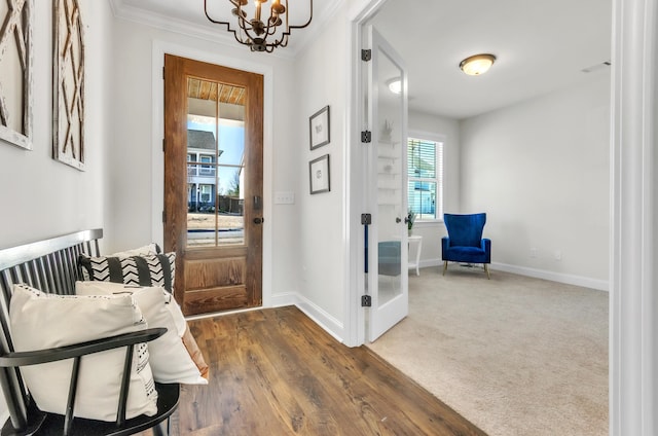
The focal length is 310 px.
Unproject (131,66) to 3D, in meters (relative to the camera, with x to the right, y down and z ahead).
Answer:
(-1.64, -1.26, 2.55)

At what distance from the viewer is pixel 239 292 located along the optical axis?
2.96 m

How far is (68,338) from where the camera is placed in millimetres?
770

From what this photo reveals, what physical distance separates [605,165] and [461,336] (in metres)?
3.18

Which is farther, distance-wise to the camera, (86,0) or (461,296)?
(461,296)

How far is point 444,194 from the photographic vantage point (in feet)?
18.4

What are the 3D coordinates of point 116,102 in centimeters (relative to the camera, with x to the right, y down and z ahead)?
(-172, -94, 250)

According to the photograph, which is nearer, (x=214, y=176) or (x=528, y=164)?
(x=214, y=176)

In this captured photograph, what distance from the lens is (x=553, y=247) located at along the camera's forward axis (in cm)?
438

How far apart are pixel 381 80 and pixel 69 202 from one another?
2163mm

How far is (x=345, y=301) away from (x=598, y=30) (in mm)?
3434

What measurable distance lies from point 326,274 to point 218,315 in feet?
3.67

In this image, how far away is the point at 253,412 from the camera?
150 centimetres

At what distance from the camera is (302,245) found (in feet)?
10.1

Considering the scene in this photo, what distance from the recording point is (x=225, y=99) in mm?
2891

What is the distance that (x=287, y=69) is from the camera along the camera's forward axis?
10.4 ft

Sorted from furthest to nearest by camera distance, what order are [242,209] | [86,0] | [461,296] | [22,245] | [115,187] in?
[461,296] → [242,209] → [115,187] → [86,0] → [22,245]

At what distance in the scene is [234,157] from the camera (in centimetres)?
293

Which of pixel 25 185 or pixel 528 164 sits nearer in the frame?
pixel 25 185

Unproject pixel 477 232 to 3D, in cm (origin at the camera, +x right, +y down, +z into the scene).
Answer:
(226, 23, 469)

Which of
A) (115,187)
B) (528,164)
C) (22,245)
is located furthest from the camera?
(528,164)

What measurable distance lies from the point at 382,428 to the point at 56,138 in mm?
1852

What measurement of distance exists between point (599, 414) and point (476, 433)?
2.19 feet
